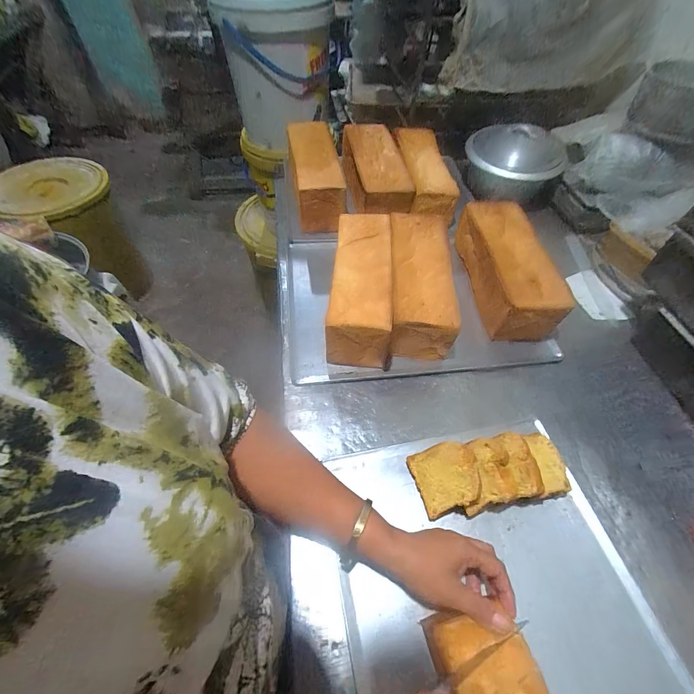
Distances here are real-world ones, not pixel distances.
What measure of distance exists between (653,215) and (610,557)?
613 millimetres

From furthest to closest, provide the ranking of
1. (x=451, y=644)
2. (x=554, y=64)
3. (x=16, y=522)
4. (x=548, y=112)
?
(x=548, y=112), (x=554, y=64), (x=451, y=644), (x=16, y=522)

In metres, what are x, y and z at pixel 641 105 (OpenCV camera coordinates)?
(0.558, -0.458, 0.637)

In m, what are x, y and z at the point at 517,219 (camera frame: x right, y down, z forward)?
(0.321, -0.240, 0.633)

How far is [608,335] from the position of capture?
60.2 centimetres

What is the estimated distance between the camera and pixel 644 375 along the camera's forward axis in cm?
55.6

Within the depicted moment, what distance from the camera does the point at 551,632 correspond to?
1.181 ft

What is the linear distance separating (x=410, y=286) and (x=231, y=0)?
0.669m

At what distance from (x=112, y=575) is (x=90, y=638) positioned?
0.95 inches

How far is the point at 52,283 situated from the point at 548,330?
63.5 cm

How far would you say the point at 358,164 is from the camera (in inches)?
31.15

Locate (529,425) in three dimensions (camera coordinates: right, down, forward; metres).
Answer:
(0.268, 0.116, 0.494)

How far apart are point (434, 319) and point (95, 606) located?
452mm

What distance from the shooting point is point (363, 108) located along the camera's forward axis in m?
1.215

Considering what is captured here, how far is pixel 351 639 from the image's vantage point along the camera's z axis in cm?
34.8

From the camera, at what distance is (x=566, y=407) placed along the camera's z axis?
20.32 inches

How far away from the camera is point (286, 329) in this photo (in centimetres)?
58.5

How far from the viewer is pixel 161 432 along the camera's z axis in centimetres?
21.1

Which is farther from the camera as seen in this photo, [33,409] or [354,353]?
[354,353]

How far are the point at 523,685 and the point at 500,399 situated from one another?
325mm

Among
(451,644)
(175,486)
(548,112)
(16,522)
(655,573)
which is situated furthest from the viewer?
(548,112)

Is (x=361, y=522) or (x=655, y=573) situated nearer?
(x=361, y=522)

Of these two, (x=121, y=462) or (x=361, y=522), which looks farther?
(x=361, y=522)
